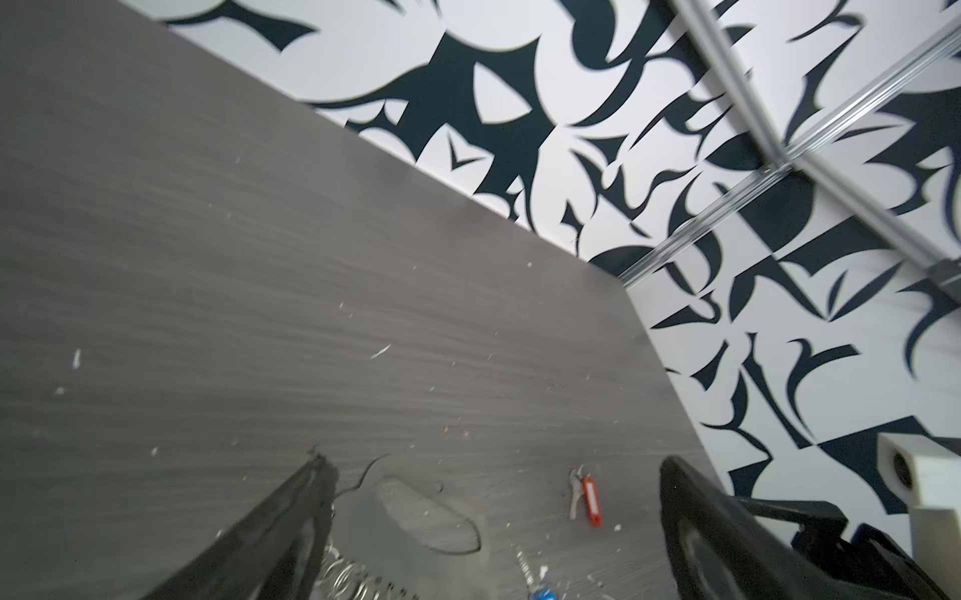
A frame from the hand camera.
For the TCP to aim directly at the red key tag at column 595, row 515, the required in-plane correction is 11.9 cm to the right and 30.0 cm down.
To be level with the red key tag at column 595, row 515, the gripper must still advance 16.9 cm.
